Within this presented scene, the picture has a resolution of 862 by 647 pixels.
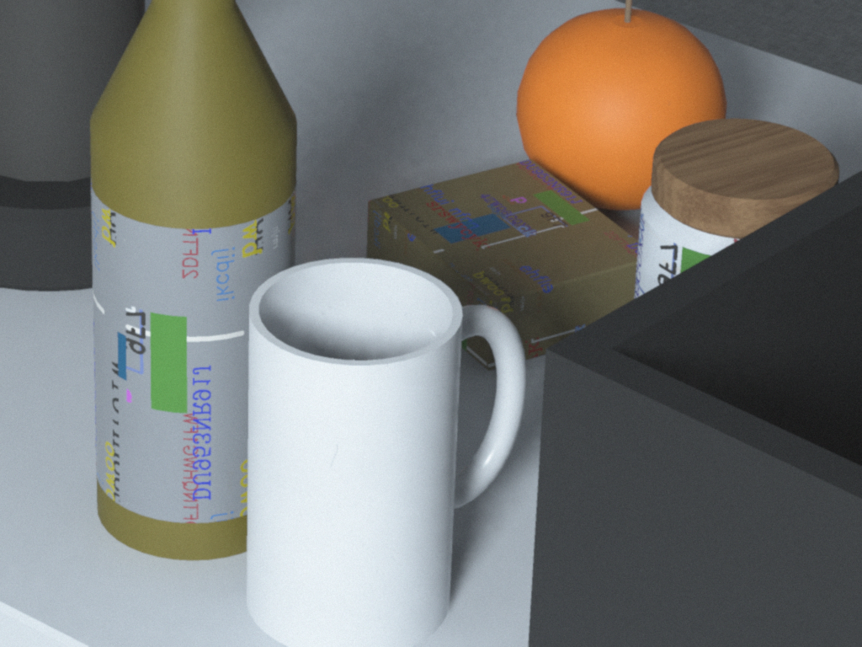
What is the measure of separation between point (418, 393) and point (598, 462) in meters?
0.061

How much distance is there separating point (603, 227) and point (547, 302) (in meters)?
0.052

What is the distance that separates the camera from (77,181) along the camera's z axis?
1278 mm

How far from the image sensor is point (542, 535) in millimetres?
1047

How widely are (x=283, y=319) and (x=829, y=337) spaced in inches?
7.18

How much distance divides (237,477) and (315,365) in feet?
0.319

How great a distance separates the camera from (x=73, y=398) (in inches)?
47.68

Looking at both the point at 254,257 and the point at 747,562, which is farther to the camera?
the point at 254,257

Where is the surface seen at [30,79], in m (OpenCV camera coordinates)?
(-0.148, -0.090, 1.255)

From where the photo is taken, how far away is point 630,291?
1254 millimetres

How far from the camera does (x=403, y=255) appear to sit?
1270 millimetres

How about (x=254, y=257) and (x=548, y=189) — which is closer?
(x=254, y=257)

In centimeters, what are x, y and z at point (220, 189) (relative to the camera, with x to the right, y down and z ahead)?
(-6.6, -4.2, 105.7)

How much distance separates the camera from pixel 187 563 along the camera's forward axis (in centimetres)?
112.4

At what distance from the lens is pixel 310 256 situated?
4.284ft

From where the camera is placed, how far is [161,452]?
110.6 cm

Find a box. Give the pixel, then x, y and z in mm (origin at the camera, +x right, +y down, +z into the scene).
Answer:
[510,250], at (29, -27, 1253)

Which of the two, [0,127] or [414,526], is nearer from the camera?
[414,526]
